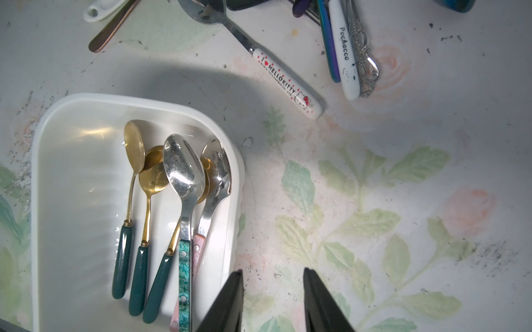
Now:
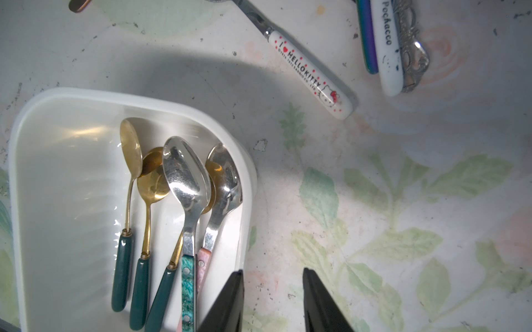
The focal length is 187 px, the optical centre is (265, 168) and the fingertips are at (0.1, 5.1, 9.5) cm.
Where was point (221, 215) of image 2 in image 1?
[214, 203]
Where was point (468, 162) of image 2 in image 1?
[416, 152]
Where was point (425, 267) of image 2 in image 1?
[389, 242]
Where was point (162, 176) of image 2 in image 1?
[162, 172]
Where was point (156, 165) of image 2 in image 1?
[156, 161]
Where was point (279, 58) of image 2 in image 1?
[262, 70]
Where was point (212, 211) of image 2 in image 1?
[206, 200]
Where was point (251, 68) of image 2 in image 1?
[239, 78]
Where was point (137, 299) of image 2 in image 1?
[136, 286]
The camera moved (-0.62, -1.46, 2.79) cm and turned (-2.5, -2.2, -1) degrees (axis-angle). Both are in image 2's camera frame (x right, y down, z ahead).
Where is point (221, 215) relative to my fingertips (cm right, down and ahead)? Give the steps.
Match in image 1: (214, 203)
Lens distortion: small
Without the rotation = (214, 203) rotated by (2.5, 2.2, 1) degrees = (221, 194)
Parallax in y = 194 − 215 = -21 px
Pixels from centre = 194 − 168 = 26 px
Depth = (focal length × move down − pixels from centre × move ahead) / parallax = (187 × (-1.46) − 26 × 2.79) / (-21) = (-273.02 − 72.54) / (-21) = -345.56 / (-21) = 16.5 cm
Right of the camera ≈ -3.9 cm
Down from the camera ≈ 3.9 cm
From the fingertips = (right, down, depth) − fingertips = (-3.9, 3.9, 16.5) − (0.1, 5.1, 9.5) = (-4.0, -1.2, 7.0) cm
Between the fingers? no
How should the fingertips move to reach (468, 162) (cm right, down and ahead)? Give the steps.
Match in image 1: (416, 152)
Lens distortion: small
Without the rotation = (416, 152) rotated by (2.5, 2.2, 1) degrees = (429, 146)
Parallax in x = 429 − 468 = -39 px
Pixels from centre = 429 − 265 = 164 px
Depth = (focal length × move right − pixels from centre × move ahead) / parallax = (187 × (-0.62) − 164 × 2.79) / (-39) = (-115.94 − 457.56) / (-39) = -573.5 / (-39) = 14.7 cm
Right of the camera = (x − centre x) × depth / focal length = (468 − 265) × 14.7 / 187 = 16.0 cm
Down from the camera = (y − centre y) × depth / focal length = (162 − 168) × 14.7 / 187 = -0.5 cm
From the fingertips = (right, down, depth) − fingertips = (16.0, -0.5, 14.7) − (0.1, 5.1, 9.5) = (15.9, -5.6, 5.2) cm
Between the fingers? no
